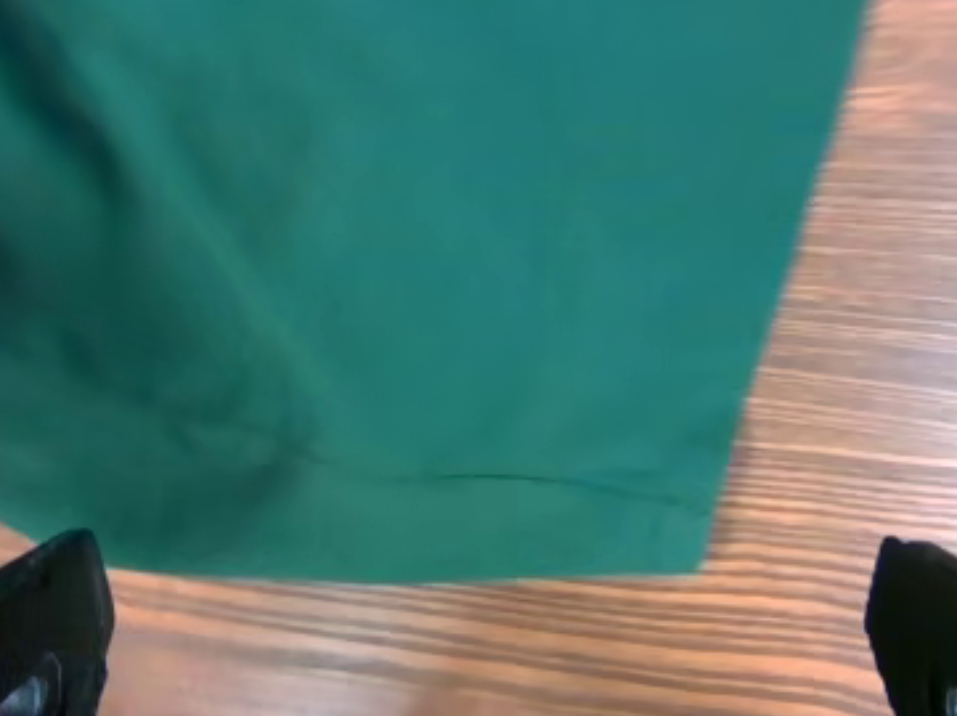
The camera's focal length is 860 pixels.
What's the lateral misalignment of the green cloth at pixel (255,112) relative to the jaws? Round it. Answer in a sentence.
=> The horizontal offset in the image from the tool tip to the green cloth at pixel (255,112) is 9 centimeters to the left.
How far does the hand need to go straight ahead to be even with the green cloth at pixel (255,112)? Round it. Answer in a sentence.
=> Only counting the approach direction, the green cloth at pixel (255,112) is forward of the fingertip plane by 22 centimeters.
